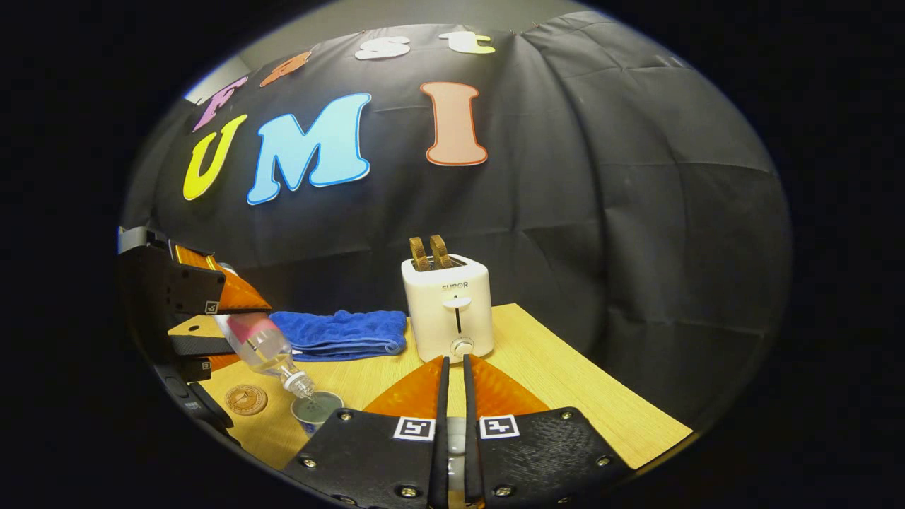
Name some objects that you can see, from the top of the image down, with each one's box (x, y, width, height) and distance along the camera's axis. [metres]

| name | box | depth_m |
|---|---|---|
| colorful letter cutout | [421, 82, 67, 84] | 0.514 |
| colorful letter cutout | [247, 93, 124, 112] | 0.426 |
| white toaster | [402, 254, 92, 109] | 0.307 |
| blue towel | [270, 310, 136, 51] | 0.379 |

